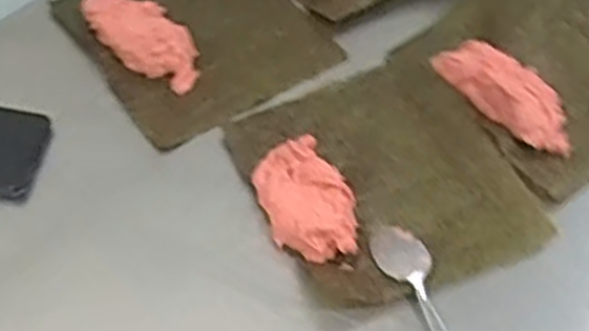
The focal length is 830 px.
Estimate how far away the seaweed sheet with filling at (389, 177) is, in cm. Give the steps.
Endpoints: (307, 276), (531, 191)
True size ≈ 18.0 cm
Size in the image = sqrt((531 - 307)^2 + (276 - 191)^2) = 240 px
Depth = focal length * true size / size in the image = 830 * 18.0 / 240 = 62.2 cm
